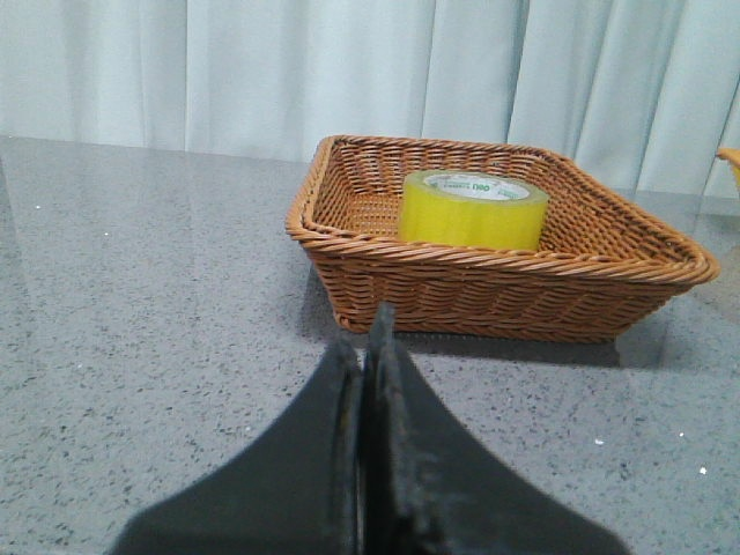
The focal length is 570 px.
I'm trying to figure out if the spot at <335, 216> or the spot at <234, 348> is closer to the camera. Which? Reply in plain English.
That would be the spot at <234, 348>.
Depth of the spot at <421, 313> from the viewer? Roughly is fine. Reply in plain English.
That's 13 in.
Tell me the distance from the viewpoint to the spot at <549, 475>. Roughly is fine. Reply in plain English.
I'd estimate 9 in.
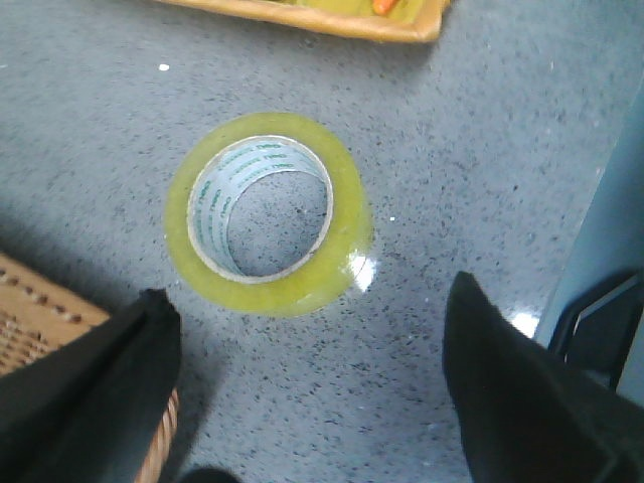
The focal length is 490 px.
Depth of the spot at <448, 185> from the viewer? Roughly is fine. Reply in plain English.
That's 11 in.
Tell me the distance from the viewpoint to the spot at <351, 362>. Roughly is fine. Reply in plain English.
I'd estimate 11 in.
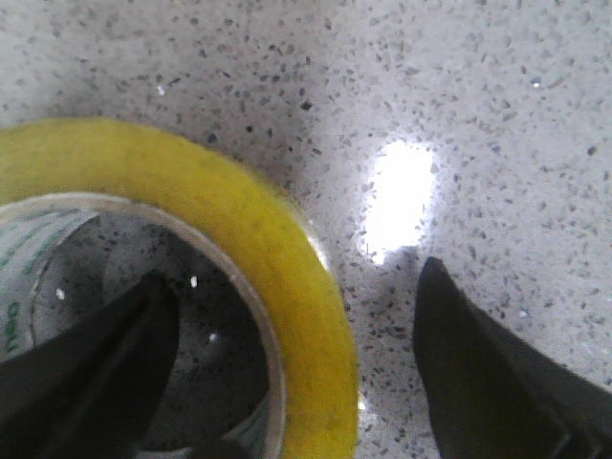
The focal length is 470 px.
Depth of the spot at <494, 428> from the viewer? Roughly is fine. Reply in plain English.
That's 3 in.
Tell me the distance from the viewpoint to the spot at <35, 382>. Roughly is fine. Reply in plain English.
I'd estimate 3 in.
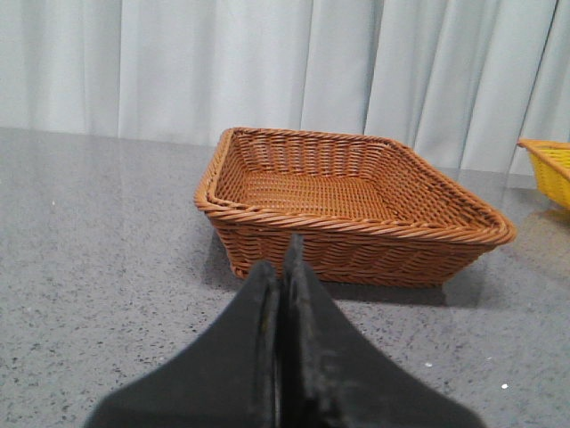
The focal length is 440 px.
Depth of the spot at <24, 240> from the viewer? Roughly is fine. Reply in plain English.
That's 15 in.
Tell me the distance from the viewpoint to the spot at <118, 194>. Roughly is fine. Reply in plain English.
I'd estimate 20 in.
